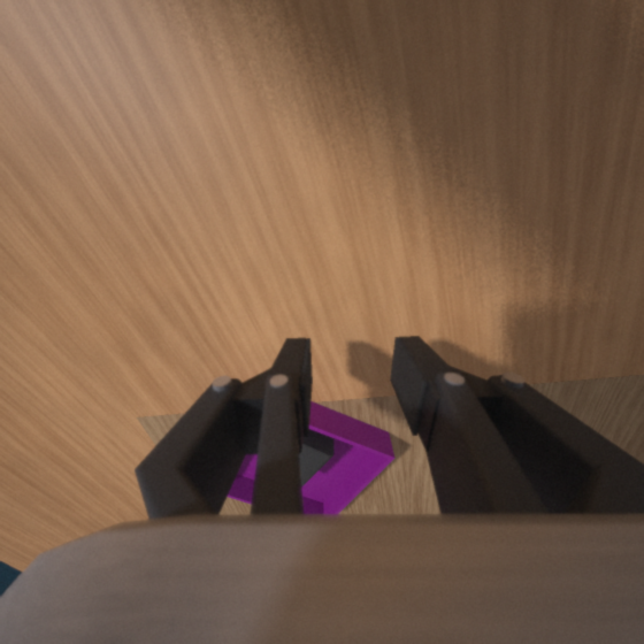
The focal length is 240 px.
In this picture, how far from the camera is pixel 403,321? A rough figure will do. approx. 5 in
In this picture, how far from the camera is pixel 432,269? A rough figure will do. approx. 4 in
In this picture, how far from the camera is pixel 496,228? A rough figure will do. approx. 4 in
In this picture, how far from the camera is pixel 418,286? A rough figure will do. approx. 4 in
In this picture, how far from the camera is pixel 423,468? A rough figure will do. approx. 6 in
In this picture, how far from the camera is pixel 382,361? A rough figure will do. approx. 5 in
